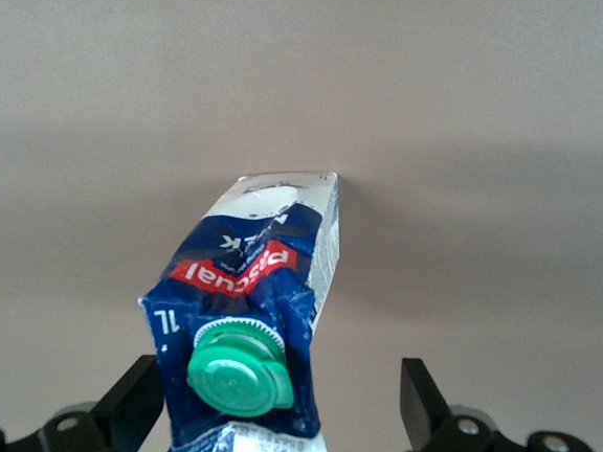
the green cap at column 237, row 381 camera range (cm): 12.8
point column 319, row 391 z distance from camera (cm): 36.9
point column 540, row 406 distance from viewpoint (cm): 35.4
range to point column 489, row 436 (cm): 10.0
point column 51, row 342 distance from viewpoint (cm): 37.6
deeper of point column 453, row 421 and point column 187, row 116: point column 187, row 116
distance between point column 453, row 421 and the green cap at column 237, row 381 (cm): 6.4
